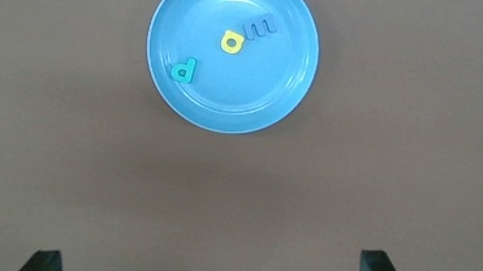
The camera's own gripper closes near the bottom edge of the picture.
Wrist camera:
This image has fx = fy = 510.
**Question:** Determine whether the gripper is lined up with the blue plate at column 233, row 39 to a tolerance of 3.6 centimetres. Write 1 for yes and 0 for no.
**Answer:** 0

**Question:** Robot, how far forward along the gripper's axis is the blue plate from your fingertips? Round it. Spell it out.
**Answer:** Forty-four centimetres.

